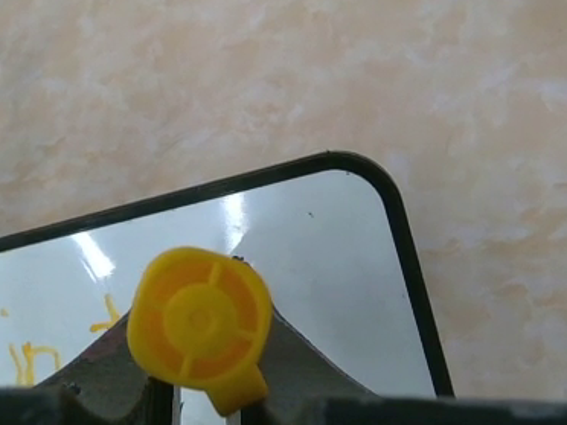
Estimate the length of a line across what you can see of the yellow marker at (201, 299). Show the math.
Actual size ~ 1.8 cm
Edge pixels: (196, 387), (204, 250)
Size in the image = sqrt((204 - 196)**2 + (387 - 250)**2) = 137 px
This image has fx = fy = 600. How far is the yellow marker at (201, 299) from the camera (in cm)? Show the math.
Depth = focal length * actual size / size in the image = 600 * 1.8 / 137 = 7.9 cm
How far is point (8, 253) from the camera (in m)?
0.235
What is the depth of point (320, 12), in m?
0.392
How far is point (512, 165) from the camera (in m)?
0.307
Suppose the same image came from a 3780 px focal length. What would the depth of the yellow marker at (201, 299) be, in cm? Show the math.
Depth = focal length * actual size / size in the image = 3780 * 1.8 / 137 = 49.7 cm
